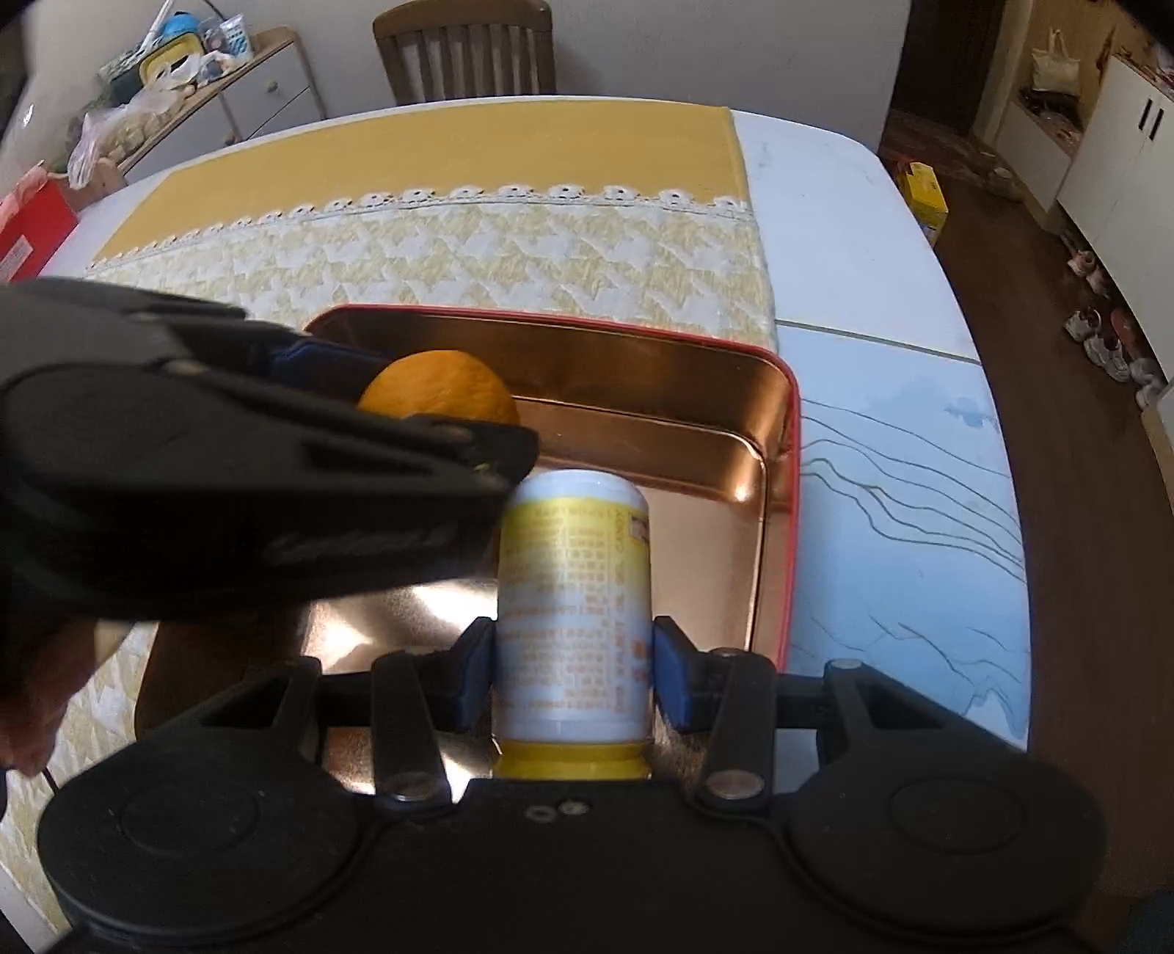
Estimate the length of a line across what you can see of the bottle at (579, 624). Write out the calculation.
Actual span ≈ 3.4 cm
Opposite edges: (497, 623), (651, 625)
Apparent span = √((651 - 497)² + (625 - 623)²) = 154 px
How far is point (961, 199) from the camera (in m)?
1.533
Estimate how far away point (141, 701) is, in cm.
12.4
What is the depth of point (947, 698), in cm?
16.9
